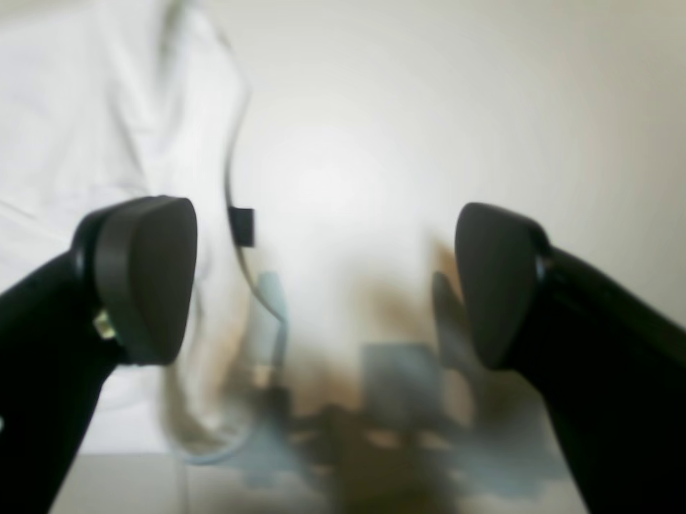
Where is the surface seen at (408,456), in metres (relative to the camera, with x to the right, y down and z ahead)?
(0.034, 0.106, 0.210)

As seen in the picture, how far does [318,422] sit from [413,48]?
7.86 inches

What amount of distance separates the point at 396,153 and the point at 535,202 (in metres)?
0.073

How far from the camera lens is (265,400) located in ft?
0.688

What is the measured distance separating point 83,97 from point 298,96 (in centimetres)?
11.8

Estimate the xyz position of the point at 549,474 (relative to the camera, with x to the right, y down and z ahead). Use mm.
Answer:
(107, 113, 208)

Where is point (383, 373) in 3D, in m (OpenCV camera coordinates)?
(0.021, 0.061, 0.207)

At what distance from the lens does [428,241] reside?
202 millimetres

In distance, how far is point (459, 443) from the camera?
20.9cm

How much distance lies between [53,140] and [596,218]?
28.8cm

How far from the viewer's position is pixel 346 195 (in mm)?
201

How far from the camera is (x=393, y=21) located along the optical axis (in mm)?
196

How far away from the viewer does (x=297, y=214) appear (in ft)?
0.660

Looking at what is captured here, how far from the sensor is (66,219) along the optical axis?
0.206 m

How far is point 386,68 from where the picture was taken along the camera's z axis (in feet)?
0.646

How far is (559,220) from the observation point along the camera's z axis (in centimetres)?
20.1

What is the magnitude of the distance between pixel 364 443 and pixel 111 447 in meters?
0.141

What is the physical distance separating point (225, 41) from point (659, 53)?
8.49 inches
